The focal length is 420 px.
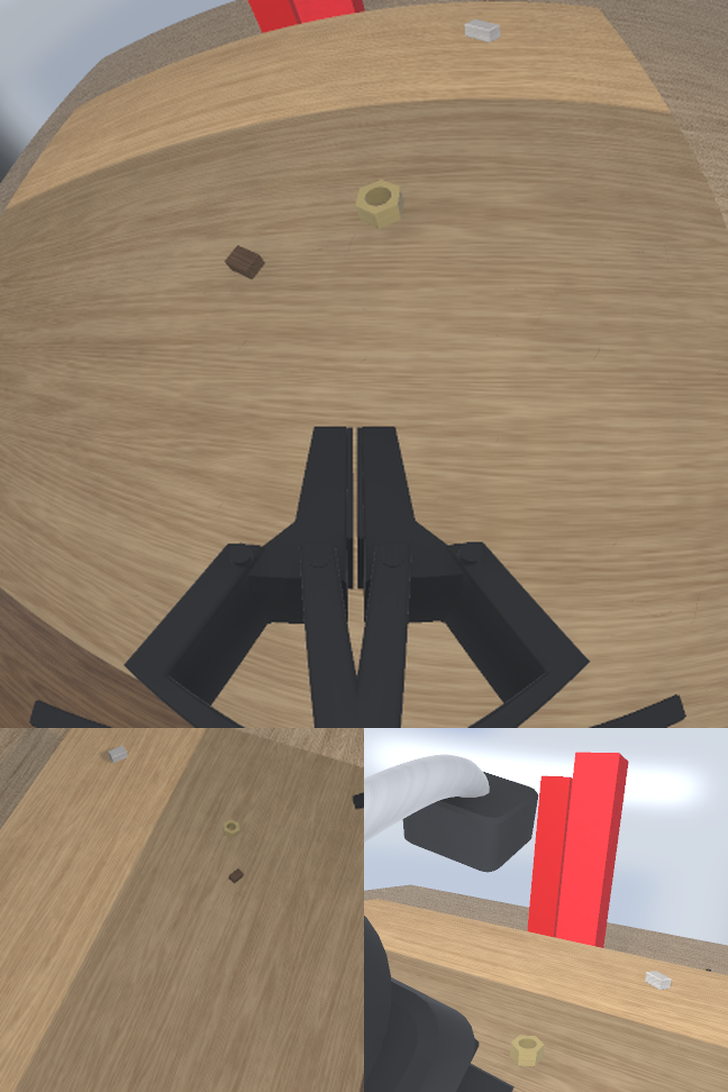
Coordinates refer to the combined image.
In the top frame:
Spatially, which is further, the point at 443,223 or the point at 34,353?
the point at 34,353

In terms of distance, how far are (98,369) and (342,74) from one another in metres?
0.497

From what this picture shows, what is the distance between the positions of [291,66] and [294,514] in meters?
0.636

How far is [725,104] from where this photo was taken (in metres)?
1.375

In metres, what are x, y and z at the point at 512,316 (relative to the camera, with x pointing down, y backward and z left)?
(-0.036, -0.308, -0.113)

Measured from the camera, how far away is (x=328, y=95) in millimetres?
485

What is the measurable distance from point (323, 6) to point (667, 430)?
5.807 ft

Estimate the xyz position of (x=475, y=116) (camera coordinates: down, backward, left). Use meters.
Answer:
(-0.276, -0.408, -0.125)

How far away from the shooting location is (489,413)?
0.285 m

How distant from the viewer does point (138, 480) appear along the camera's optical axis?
12.89 inches

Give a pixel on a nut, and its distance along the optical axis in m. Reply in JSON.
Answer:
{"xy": [379, 196], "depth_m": 0.375}

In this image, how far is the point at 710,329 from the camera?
0.862 ft

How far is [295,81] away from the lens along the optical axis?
20.61 inches

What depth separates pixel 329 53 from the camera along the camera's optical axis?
54.2cm

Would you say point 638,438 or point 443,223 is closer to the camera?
point 638,438

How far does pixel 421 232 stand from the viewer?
357 mm

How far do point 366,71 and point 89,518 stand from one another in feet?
2.082

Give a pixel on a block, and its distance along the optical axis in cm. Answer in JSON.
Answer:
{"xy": [245, 261], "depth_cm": 37.1}
